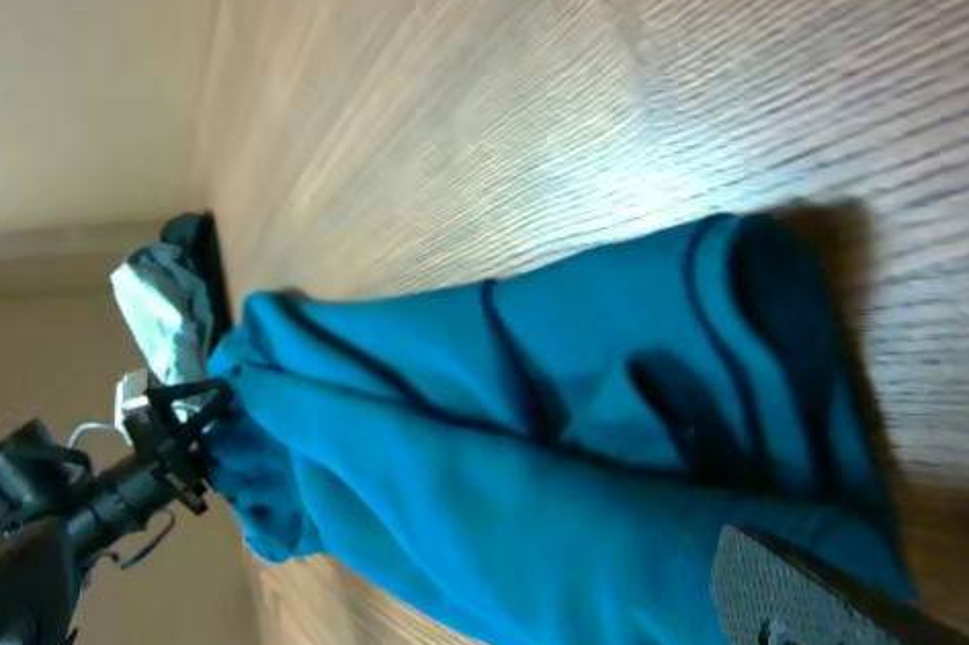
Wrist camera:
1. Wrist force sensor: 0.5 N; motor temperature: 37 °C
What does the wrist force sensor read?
0.5 N
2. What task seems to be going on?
Robot arms seem to be handling or folding a piece of cloth.
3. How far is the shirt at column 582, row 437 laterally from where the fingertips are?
right: 1.9 inches
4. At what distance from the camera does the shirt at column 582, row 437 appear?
7.4 inches
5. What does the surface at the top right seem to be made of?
It seems to be made of wood, or something with a wood-grain finish.
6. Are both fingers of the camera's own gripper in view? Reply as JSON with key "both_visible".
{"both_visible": false}
